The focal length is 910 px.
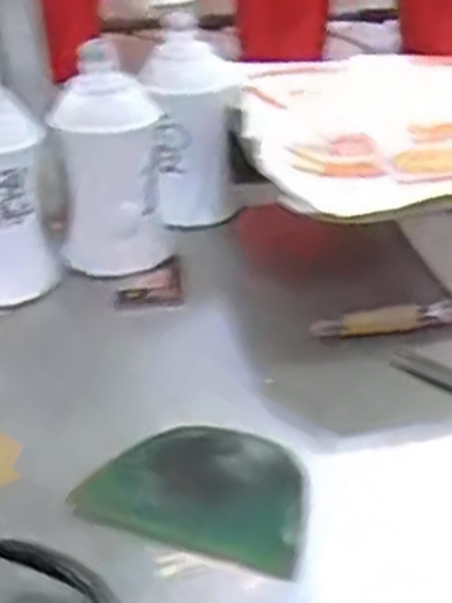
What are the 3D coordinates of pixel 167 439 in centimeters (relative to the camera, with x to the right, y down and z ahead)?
(-2.3, 5.5, 36.5)

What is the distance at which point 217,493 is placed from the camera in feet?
1.11

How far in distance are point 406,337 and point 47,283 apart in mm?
188

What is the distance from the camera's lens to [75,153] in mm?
470

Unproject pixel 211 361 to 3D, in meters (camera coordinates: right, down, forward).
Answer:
(-0.007, 0.028, 0.430)

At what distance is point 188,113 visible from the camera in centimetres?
51.6

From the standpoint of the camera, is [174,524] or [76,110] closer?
[174,524]

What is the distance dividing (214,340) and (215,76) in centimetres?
17.6

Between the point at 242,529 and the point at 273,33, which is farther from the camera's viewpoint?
the point at 273,33

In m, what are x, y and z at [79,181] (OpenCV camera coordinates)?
(-0.076, -0.063, 0.482)

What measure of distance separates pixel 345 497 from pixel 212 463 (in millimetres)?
53

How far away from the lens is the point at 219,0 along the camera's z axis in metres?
0.82

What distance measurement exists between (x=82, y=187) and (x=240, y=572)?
0.24 metres

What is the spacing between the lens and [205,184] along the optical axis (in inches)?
21.19

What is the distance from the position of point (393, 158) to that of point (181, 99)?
125 mm

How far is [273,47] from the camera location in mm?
705

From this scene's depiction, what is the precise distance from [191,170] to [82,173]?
7.8cm

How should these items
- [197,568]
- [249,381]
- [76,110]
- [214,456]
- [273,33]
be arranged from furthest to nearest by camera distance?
[273,33]
[76,110]
[249,381]
[214,456]
[197,568]

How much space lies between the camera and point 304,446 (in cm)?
36.2

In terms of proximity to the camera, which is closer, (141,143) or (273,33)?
(141,143)

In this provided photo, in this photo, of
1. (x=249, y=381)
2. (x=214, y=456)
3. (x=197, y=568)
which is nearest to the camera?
(x=197, y=568)

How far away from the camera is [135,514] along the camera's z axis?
0.33 meters

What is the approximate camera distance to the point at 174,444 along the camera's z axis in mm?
362
